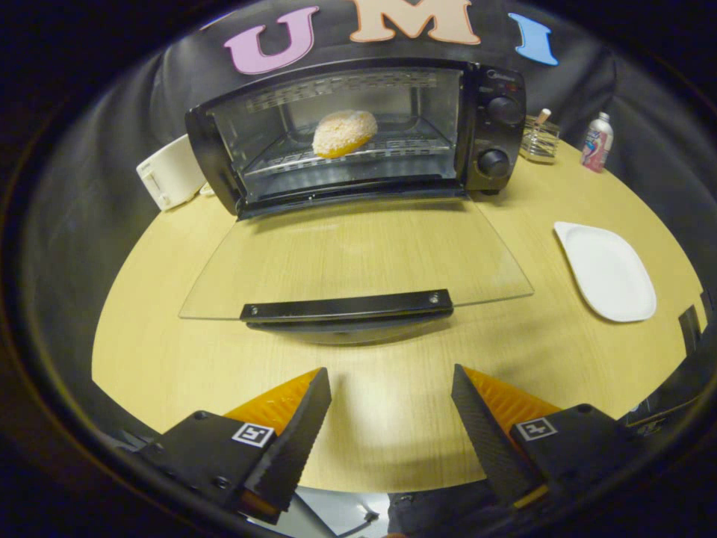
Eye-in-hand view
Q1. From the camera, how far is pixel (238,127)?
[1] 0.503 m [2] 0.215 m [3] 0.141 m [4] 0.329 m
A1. [2] 0.215 m

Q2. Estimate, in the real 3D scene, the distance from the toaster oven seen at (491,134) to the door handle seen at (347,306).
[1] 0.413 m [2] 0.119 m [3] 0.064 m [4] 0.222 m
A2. [4] 0.222 m

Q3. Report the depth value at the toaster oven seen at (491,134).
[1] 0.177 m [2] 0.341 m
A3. [1] 0.177 m

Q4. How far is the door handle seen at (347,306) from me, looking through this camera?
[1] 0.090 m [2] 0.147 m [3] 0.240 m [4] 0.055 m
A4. [2] 0.147 m

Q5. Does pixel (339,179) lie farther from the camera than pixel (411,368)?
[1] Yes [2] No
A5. [1] Yes

